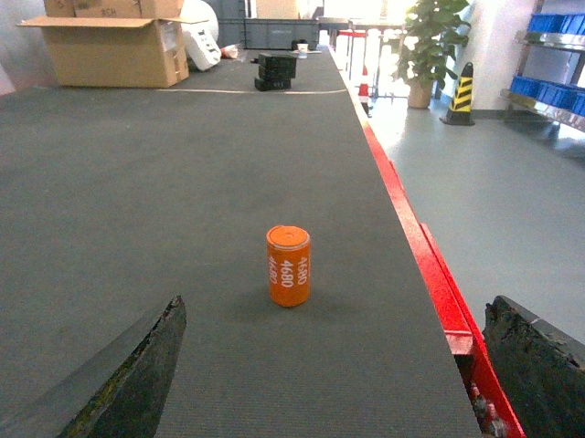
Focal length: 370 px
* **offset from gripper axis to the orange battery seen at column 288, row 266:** 2.3 cm left, then 15.2 cm down
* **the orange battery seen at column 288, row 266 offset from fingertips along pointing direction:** 22.7 cm
